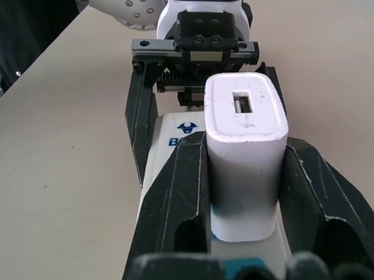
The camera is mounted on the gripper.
I need the width of the small white boxy plastic charger at pixel (x=245, y=159). Tell me briefly.
Answer:
Something like 2.1 cm.
real length of the small white boxy plastic charger at pixel (x=245, y=159)? Tell me briefly.
Answer:
around 5.8 cm
Give me the range from the camera to the small white boxy plastic charger at pixel (x=245, y=159). Tell me briefly.
Answer:
It's 7.9 cm away.
